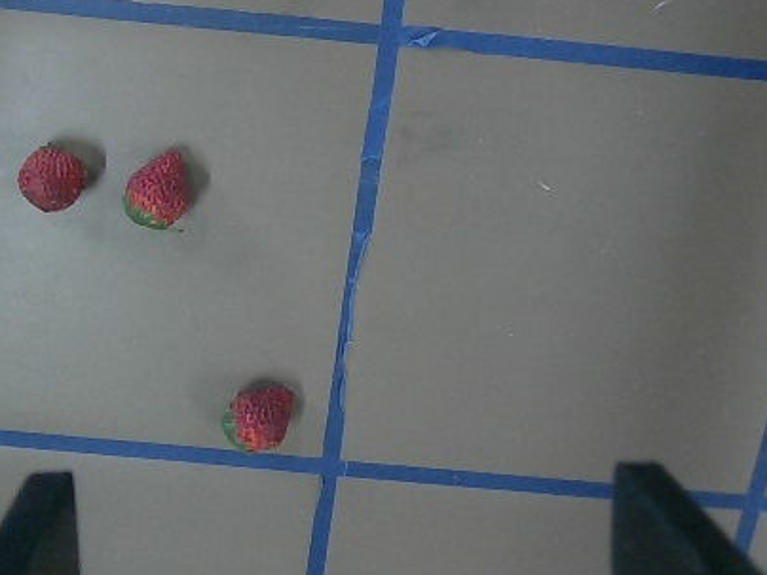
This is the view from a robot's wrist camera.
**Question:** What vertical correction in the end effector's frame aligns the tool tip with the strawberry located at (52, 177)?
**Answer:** It's 2.9 cm up.

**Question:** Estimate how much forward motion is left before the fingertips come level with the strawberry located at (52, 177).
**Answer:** The strawberry located at (52, 177): 25.6 cm.

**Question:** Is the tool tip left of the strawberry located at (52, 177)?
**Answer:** no

